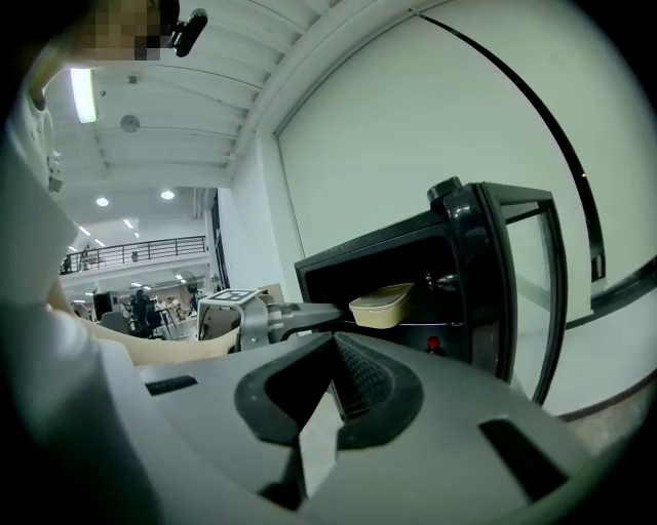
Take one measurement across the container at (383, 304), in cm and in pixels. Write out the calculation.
Physical size ≈ 12.3 cm
Opposite edges: (355, 321), (410, 297)
Size in pixels = √((410 − 355)² + (321 − 297)²) = 60 px
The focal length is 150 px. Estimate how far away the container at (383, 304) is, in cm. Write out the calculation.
Distance = focal length × physical size / size in pixels = 150 × 12.3 / 60 = 30.8 cm
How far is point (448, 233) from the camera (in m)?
0.160
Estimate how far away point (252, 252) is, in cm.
158.2
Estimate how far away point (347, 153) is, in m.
0.911
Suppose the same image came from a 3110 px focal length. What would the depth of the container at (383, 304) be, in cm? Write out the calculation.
Distance = focal length × physical size / size in pixels = 3110 × 12.3 / 60 = 637.5 cm
